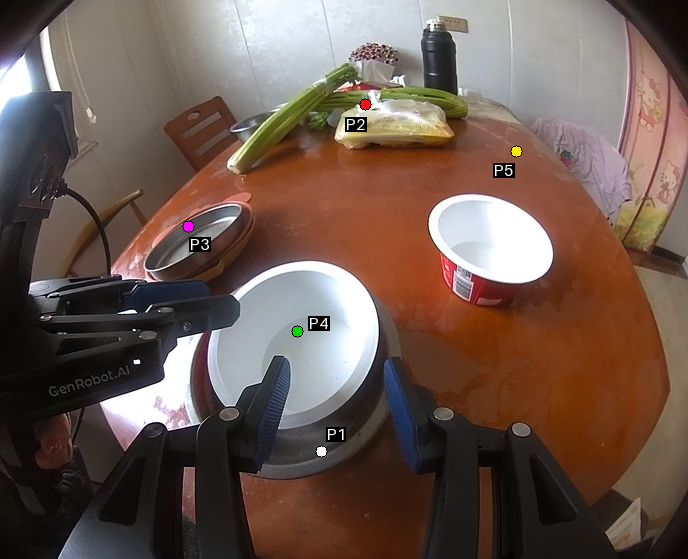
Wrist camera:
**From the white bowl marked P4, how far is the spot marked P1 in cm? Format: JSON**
{"value_cm": 9.3}

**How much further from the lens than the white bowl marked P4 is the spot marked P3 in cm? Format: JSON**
{"value_cm": 12.5}

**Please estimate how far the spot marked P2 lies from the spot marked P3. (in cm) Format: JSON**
{"value_cm": 40.1}

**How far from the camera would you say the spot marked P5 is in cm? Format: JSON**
{"value_cm": 38.7}

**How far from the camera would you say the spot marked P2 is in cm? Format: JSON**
{"value_cm": 42.7}

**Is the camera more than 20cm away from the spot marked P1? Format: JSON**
{"value": false}

